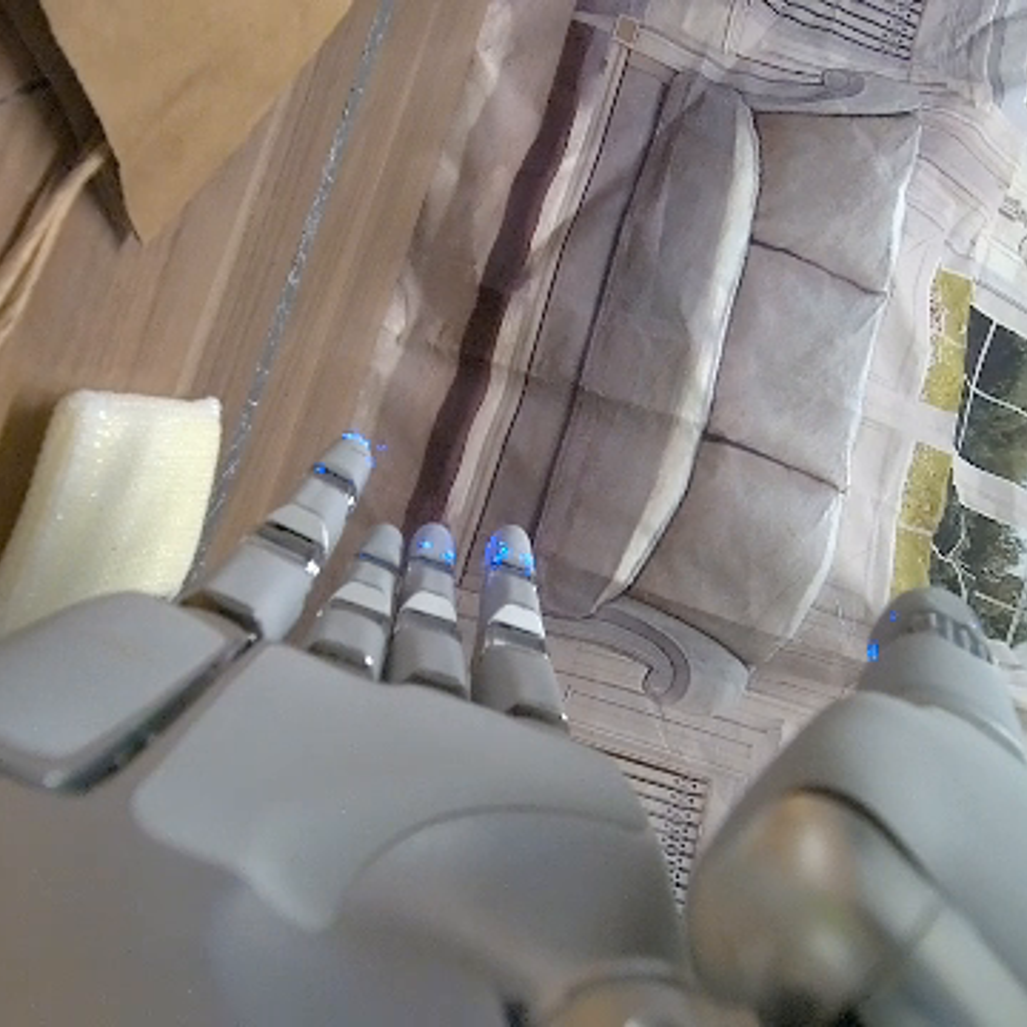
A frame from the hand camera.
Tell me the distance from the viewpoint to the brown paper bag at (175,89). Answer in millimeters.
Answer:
168 millimetres
